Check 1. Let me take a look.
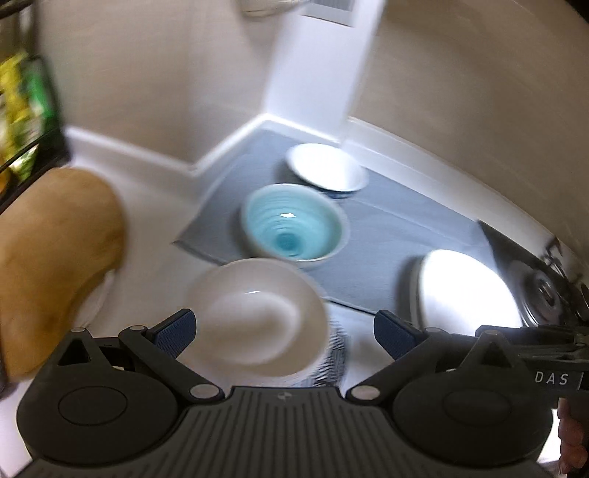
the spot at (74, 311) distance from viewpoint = 218 millimeters
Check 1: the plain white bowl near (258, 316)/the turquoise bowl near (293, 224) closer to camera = The plain white bowl
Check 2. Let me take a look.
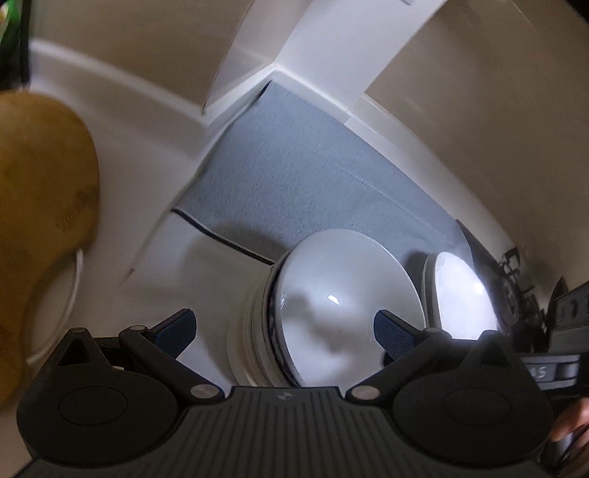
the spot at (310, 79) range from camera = 381 millimeters
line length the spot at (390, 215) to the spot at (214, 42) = 329 millimeters
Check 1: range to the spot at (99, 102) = 280 millimeters
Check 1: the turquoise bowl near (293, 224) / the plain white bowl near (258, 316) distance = 133 millimeters
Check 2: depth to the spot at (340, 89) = 387 millimeters
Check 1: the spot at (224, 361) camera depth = 215 millimeters
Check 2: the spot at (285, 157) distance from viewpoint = 327 millimeters
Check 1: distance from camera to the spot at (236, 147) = 391 millimeters
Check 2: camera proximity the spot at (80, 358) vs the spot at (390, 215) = The spot at (80, 358)
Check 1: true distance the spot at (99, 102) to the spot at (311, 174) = 345 millimeters
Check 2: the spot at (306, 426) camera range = 49 millimeters
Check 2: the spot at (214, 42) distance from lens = 175 millimeters
